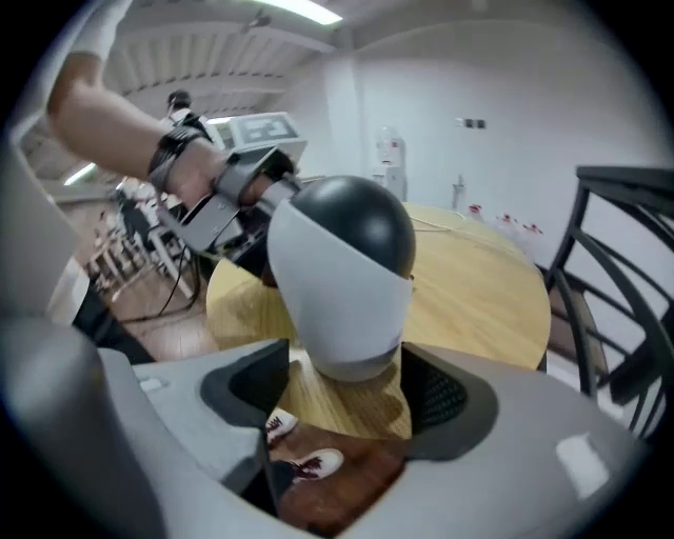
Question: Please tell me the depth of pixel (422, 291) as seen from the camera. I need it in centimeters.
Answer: 15.4 centimeters

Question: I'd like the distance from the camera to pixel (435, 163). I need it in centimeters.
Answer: 141.2 centimeters

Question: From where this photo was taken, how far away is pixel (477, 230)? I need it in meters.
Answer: 0.280 meters

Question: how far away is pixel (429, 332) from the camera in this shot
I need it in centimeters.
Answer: 11.5 centimeters

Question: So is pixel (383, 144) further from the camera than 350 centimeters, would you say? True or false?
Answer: False

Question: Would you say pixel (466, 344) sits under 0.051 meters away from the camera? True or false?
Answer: False

